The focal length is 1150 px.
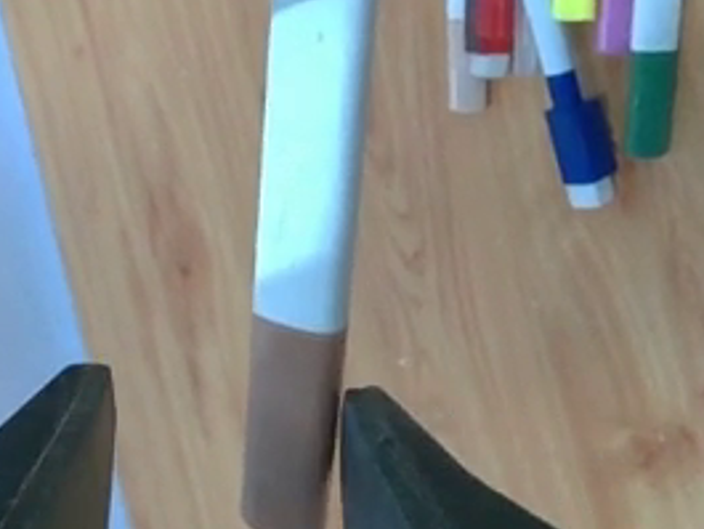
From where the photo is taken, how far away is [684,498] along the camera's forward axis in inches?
14.00

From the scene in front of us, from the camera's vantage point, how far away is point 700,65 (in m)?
0.322

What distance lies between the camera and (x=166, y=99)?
21.89 inches

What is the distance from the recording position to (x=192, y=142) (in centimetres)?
54.5

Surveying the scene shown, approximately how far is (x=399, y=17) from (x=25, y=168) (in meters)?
0.397

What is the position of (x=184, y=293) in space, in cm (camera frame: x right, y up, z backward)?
(-8.6, -1.5, -57.9)

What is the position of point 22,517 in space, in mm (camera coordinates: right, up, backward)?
(-27, -21, -92)

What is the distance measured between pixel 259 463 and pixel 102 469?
0.025m

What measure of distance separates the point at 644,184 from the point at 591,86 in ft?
0.110

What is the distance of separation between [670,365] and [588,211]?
52mm

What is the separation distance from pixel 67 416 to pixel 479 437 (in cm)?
31.4

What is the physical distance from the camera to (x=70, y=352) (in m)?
0.728

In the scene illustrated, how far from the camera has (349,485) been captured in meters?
0.136

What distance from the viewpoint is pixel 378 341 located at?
1.510 feet

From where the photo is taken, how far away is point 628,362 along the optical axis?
1.188 ft

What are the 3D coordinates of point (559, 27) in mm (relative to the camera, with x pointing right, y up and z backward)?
(58, 68, -336)

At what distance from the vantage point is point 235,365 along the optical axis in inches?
21.75
